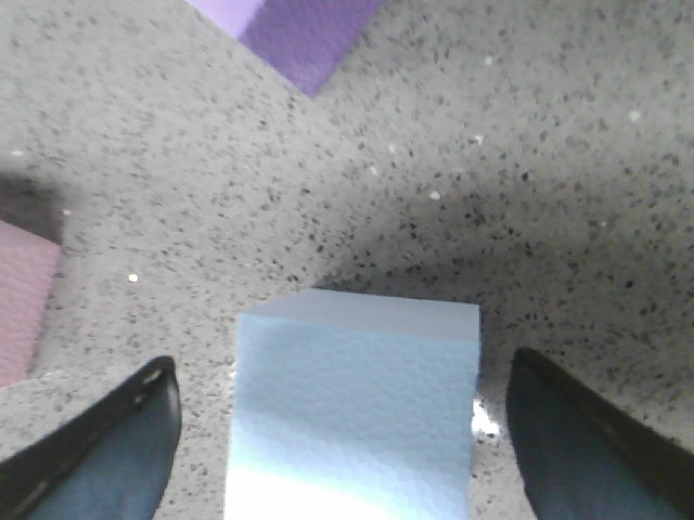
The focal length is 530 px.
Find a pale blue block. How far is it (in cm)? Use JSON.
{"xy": [355, 384], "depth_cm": 12.7}
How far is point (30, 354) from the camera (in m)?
0.218
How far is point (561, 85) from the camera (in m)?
0.170
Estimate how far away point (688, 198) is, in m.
0.164
